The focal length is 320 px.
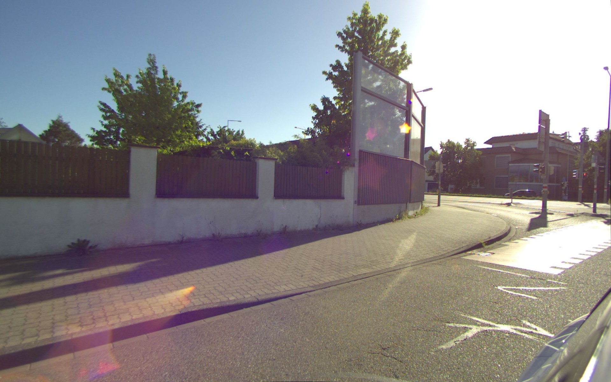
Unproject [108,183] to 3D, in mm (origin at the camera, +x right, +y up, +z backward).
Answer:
(-3801, 77, -6210)

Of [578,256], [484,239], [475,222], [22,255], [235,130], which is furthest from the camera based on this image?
[235,130]

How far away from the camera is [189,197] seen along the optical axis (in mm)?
7074

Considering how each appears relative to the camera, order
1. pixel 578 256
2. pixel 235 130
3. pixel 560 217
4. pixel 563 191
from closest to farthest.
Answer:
pixel 578 256, pixel 560 217, pixel 235 130, pixel 563 191

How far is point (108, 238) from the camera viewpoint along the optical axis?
6158 millimetres

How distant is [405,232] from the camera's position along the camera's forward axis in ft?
31.0

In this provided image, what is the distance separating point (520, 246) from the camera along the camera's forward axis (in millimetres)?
8293

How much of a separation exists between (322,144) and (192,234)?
5.25m

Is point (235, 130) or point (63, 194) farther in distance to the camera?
point (235, 130)

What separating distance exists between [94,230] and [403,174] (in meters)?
10.4

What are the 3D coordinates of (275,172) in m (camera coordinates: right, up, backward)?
(-0.70, 0.38, -8.42)

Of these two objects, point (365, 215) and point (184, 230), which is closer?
point (184, 230)

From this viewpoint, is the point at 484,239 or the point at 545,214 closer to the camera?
the point at 484,239

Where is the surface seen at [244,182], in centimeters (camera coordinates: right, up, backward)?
(-144, 13, -801)

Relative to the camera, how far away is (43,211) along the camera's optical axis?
5.54 metres

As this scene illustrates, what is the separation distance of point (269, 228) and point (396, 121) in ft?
23.2

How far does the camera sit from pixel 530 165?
55594 mm

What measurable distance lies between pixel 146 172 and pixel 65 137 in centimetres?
1768

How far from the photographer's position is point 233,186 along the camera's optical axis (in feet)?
25.7

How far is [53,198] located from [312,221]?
602cm

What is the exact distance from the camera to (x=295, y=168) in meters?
8.99

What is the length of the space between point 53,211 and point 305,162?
6401mm

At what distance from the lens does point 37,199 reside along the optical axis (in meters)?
5.49
